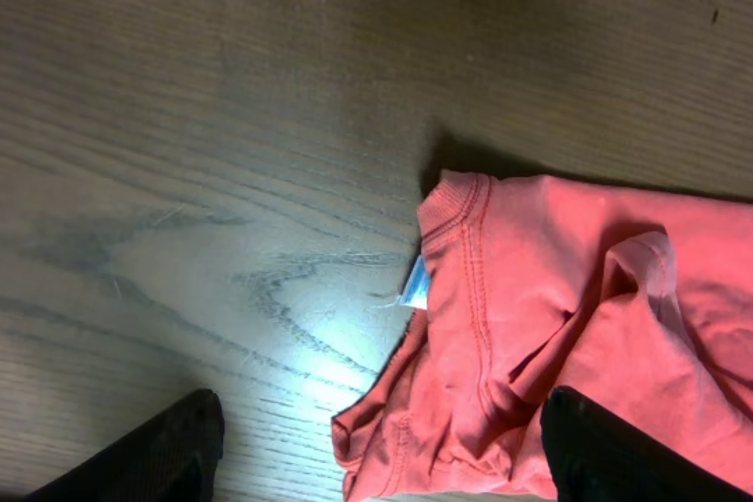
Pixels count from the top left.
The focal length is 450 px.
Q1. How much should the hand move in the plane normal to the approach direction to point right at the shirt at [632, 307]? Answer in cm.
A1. Right: 10.5 centimetres / down: 3.3 centimetres

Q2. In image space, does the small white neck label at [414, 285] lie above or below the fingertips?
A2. Above

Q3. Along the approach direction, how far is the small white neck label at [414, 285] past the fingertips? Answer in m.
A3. 0.132 metres

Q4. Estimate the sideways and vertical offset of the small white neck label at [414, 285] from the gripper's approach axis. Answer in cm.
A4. Right: 1.6 centimetres / down: 4.6 centimetres

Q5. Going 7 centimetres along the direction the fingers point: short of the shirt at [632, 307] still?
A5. Yes

